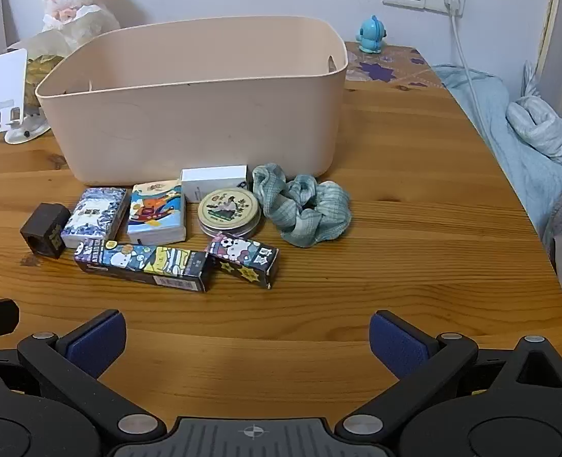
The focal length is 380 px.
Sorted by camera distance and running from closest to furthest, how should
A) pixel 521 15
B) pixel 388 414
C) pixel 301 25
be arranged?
pixel 388 414 → pixel 301 25 → pixel 521 15

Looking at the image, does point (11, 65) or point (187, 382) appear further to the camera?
point (11, 65)

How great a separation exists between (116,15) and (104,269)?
61.2 cm

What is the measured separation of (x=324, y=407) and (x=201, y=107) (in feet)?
0.781

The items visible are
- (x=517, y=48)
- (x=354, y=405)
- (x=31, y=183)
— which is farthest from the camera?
(x=517, y=48)

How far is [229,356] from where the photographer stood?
247 mm

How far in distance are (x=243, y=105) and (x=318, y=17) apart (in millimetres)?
486

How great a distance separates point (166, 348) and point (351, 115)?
0.362 meters

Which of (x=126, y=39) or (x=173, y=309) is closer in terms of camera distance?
(x=173, y=309)

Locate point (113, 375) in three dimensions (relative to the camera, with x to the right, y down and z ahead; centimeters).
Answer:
(-11.5, 10.2, 23.1)

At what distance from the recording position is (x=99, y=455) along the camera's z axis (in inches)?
1.81

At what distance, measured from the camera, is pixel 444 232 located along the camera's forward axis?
0.328 meters

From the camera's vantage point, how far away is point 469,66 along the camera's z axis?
0.702 metres

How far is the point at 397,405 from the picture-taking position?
0.064m

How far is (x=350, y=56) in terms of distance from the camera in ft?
2.039

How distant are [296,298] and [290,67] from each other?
31.1cm

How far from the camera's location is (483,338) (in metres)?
0.251

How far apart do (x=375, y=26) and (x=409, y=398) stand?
0.677 m

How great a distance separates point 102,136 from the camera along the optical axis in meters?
0.307

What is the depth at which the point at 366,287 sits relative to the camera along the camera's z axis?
11.30 inches

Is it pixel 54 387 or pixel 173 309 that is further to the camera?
pixel 173 309

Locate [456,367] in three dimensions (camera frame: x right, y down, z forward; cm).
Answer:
(4.0, 3.1, 7.6)

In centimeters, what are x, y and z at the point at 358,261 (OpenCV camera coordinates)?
(6.3, 2.7, 30.5)
